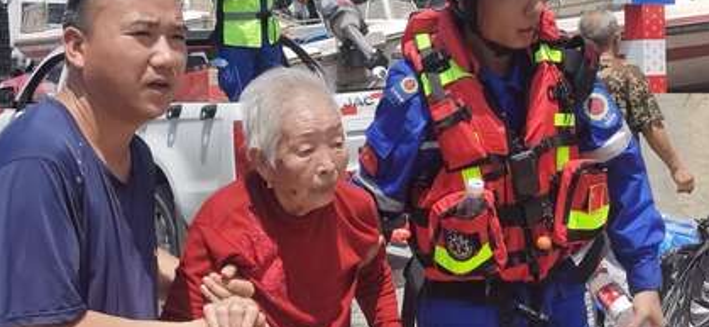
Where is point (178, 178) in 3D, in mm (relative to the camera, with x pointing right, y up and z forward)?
(-1128, -97, 6641)

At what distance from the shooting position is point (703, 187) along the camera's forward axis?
6.53m

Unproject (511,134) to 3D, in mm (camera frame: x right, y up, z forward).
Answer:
(394, 72, 2635)

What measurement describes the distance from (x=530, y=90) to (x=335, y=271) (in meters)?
0.73

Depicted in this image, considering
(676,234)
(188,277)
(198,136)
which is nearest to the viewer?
(188,277)

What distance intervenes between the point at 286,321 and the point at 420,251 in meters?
0.52

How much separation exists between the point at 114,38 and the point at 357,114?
4.76 m

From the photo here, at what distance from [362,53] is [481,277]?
17.9 ft

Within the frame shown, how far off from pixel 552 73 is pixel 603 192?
32 cm

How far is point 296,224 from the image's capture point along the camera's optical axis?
7.56 feet

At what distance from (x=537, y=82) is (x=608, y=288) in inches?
23.8

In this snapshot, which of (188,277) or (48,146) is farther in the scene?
(188,277)

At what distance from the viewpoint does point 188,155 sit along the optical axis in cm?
660

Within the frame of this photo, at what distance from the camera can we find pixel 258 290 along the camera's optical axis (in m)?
2.24

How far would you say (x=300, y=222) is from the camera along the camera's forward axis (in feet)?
7.57

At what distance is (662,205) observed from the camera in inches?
266

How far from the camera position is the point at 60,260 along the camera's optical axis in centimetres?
163

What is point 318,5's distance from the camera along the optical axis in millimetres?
7470

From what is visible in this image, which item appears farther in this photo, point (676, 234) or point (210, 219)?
point (676, 234)

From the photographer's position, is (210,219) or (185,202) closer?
(210,219)

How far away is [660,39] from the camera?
20.6ft

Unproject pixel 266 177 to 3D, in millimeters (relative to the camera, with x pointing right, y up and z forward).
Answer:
(-194, -30, 2283)

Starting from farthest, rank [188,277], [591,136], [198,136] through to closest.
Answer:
[198,136] → [591,136] → [188,277]
